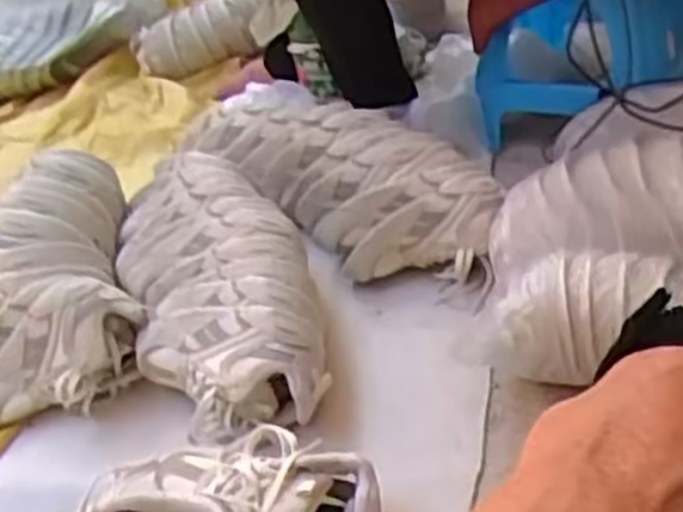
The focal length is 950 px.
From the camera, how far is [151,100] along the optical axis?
1.79 m

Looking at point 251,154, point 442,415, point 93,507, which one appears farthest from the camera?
point 251,154

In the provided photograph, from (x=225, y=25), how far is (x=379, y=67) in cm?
57.5

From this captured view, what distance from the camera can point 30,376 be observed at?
1087 mm

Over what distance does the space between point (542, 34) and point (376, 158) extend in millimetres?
427

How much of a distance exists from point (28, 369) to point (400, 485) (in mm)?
454

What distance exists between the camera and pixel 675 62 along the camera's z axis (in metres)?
1.71

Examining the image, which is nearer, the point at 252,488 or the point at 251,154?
the point at 252,488

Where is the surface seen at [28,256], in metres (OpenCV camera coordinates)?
(-0.384, 0.000, 1.185)

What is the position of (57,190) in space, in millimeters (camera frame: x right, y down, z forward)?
(-370, -86, 1257)

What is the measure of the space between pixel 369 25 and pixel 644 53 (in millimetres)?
554

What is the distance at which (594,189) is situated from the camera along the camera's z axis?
3.481ft

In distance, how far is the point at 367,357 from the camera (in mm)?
1088

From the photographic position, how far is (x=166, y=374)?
1066 millimetres

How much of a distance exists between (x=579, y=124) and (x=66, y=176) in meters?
0.69

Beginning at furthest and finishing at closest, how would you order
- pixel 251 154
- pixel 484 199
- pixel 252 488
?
pixel 251 154 → pixel 484 199 → pixel 252 488

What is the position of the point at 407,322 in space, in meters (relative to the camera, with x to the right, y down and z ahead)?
(0.081, 0.082, 1.153)

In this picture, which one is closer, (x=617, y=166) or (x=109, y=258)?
(x=617, y=166)

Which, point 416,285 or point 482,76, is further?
point 482,76

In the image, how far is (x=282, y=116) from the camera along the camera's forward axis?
134.4 cm

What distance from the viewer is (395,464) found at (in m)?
0.95

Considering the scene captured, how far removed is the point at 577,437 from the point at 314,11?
4.135 feet

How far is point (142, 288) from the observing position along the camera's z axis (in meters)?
1.22
